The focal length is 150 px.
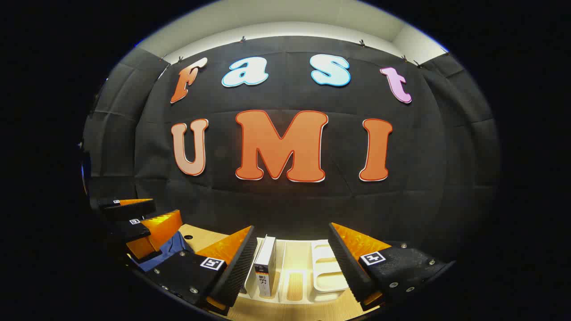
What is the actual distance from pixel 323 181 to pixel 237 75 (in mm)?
664

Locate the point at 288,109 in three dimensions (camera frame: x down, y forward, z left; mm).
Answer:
(-240, 512, -9)

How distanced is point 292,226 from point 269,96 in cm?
64.0

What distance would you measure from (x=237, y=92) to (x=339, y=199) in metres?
0.679

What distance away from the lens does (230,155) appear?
0.554 metres

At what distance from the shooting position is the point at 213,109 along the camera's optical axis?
53.7 cm

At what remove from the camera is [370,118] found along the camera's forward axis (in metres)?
0.505

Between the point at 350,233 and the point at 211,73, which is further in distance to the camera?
the point at 211,73

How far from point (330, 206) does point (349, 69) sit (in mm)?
727

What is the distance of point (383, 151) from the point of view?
518mm

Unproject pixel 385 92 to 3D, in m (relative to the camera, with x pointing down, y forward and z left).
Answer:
(-0.406, 0.493, -0.486)

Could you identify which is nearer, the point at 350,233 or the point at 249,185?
the point at 350,233

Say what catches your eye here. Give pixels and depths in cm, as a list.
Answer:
- white book [266, 267]: 22.8 cm

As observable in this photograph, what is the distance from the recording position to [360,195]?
555mm

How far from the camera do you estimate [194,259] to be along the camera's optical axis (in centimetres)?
6.1

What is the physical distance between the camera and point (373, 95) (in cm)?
49.6

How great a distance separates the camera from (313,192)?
55.9cm
